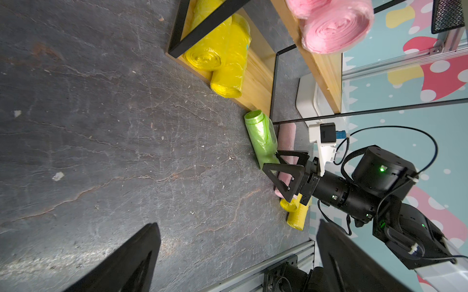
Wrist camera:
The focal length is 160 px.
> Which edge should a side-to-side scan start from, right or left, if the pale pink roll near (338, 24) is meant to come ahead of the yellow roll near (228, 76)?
Right.
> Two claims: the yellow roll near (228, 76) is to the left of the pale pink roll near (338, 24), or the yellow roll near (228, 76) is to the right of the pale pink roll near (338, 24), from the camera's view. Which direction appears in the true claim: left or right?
Left.
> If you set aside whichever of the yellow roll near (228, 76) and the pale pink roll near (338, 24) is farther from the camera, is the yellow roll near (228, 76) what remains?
No.
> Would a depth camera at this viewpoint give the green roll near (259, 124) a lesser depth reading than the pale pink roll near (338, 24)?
No.
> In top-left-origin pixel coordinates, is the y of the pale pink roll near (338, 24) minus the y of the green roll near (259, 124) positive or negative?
Negative.
